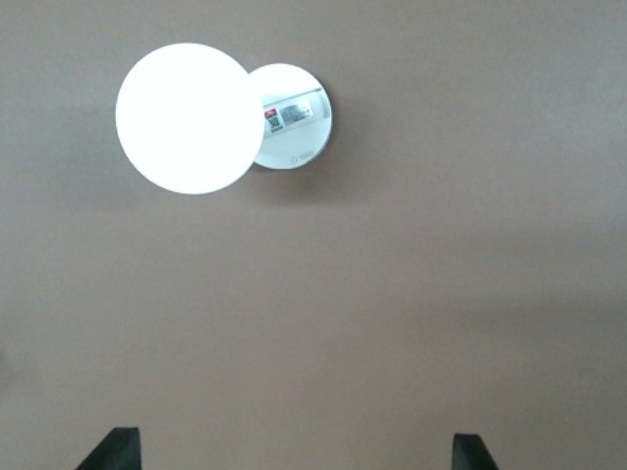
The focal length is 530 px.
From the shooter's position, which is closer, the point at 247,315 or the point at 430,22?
the point at 430,22

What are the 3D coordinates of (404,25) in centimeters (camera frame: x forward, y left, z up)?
(62.3, -10.6, 24.4)

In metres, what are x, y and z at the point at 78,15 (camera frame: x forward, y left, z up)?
(0.644, 0.278, 0.259)

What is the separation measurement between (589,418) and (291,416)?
0.40 metres

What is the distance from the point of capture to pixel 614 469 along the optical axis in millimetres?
680

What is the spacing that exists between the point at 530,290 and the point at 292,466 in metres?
0.39

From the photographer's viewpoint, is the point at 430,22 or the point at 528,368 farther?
the point at 528,368

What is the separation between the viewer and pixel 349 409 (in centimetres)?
69.0

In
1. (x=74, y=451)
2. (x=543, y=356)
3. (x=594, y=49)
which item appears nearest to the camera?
(x=594, y=49)

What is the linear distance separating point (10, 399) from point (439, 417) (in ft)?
1.91

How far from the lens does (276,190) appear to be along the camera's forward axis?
657mm

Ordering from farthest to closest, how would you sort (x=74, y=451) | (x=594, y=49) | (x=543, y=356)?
1. (x=74, y=451)
2. (x=543, y=356)
3. (x=594, y=49)

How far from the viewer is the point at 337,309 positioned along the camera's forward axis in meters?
0.67

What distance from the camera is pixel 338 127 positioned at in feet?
2.11

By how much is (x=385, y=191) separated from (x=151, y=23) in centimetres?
34.0

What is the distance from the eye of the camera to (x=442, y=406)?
0.68 m

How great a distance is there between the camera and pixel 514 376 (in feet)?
2.20

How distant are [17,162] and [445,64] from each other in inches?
21.16

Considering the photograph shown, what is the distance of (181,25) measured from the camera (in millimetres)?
638

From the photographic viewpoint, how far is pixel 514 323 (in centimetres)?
66.2

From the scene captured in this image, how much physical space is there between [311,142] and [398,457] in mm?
430

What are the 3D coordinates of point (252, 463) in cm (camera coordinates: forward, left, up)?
(70.8, 8.3, -31.3)

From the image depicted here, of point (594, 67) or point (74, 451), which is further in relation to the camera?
point (74, 451)
